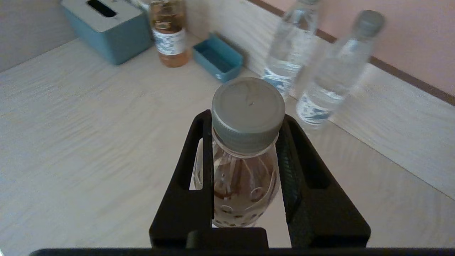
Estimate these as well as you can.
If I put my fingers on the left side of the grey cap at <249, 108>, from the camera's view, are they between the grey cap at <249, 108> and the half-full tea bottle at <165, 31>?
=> yes
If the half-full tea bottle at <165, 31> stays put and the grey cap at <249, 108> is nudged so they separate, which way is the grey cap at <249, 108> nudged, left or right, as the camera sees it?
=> right
